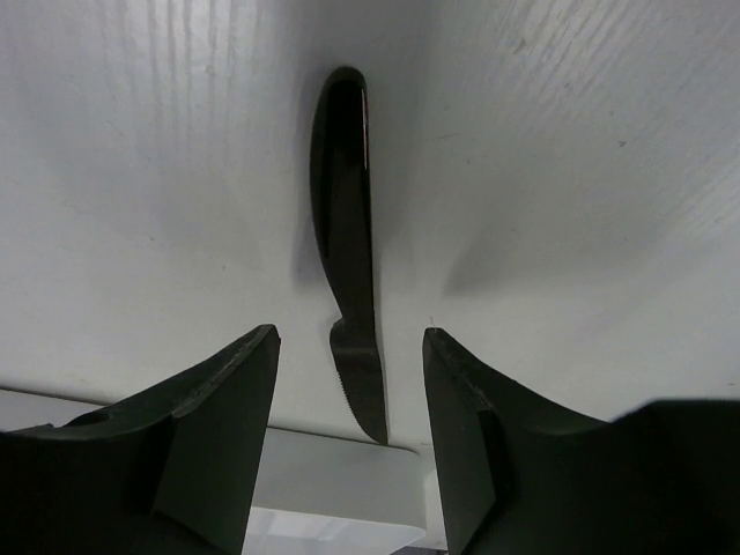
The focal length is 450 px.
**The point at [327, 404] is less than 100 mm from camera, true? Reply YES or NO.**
NO

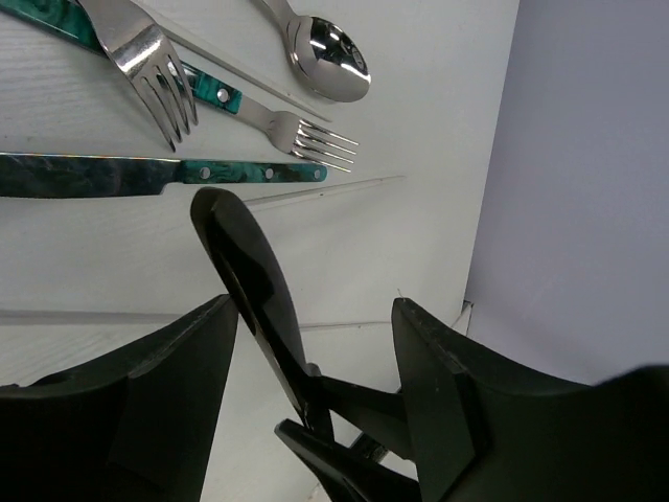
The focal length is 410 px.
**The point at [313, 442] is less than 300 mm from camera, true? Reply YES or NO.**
YES

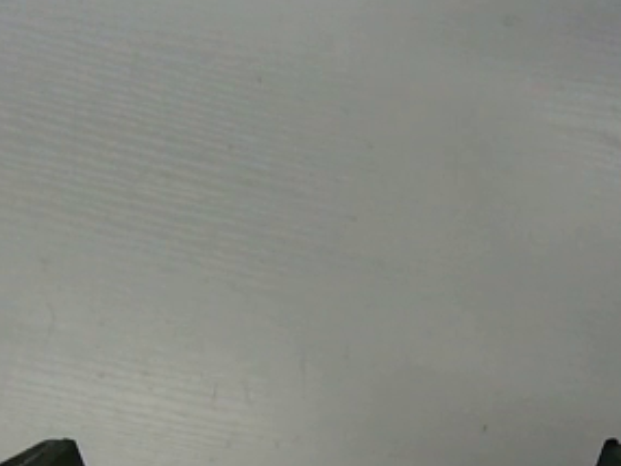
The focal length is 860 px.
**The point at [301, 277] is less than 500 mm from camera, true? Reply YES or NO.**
YES

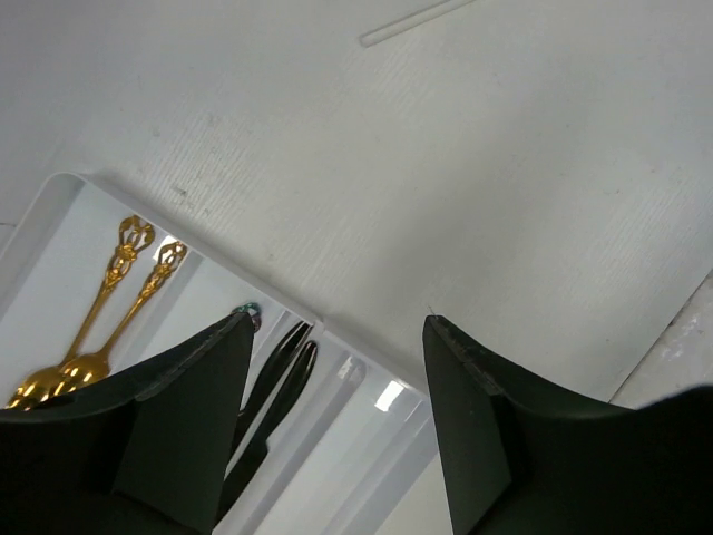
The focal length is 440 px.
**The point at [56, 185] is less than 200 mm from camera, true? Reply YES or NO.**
NO

